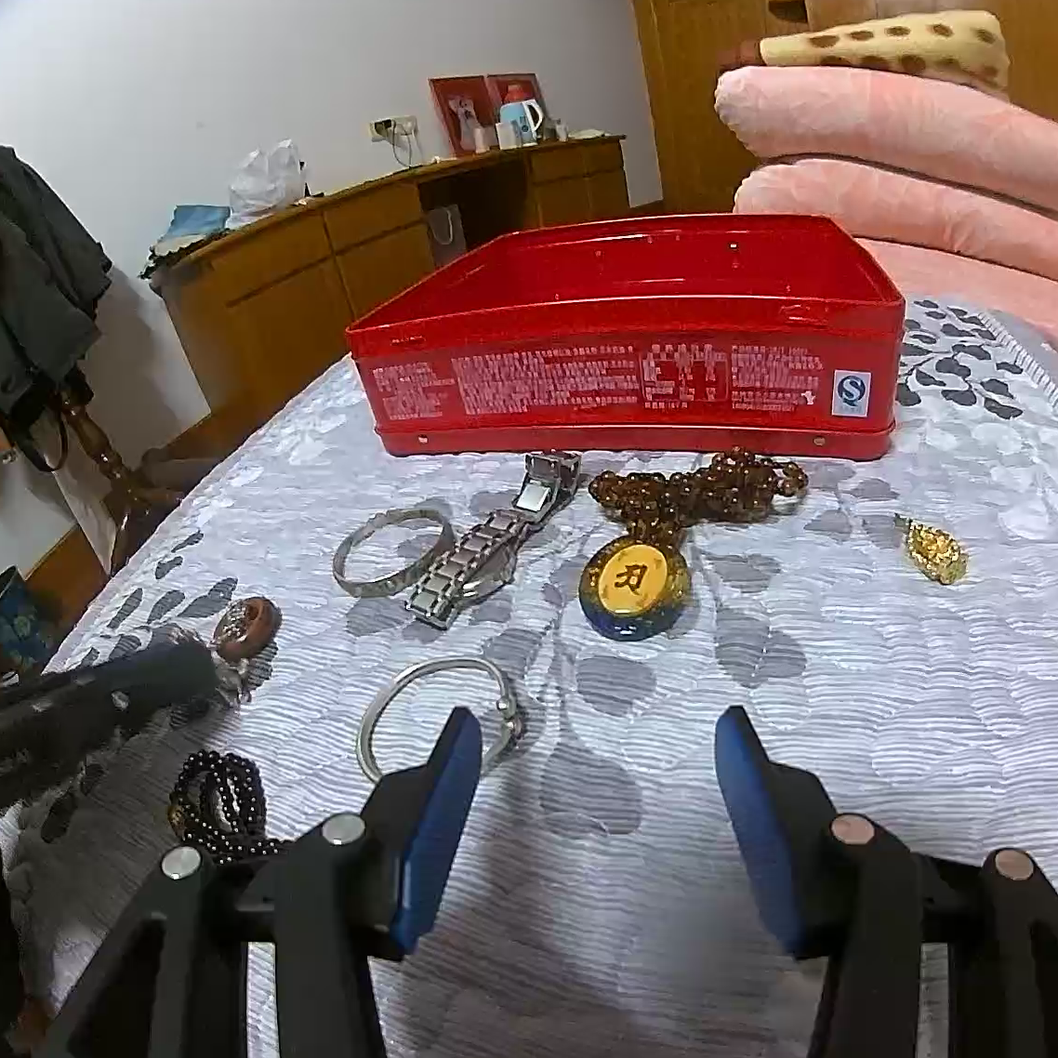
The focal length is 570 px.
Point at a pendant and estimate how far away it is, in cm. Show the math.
Position in the image: (636, 588)
Endpoints: (581, 576), (684, 606)
Apparent span = sqrt((684 - 581)**2 + (606 - 576)**2) = 107 px
Physical span ~ 3.4 cm
Depth = focal length * physical span / apparent span = 570 * 3.4 / 107 = 18.1 cm
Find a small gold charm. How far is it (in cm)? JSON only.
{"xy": [935, 549], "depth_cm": 16.8}
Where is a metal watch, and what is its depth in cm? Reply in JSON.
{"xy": [466, 575], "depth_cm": 18.6}
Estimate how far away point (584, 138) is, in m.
2.013
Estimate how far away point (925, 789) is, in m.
0.117
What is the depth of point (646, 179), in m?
3.208
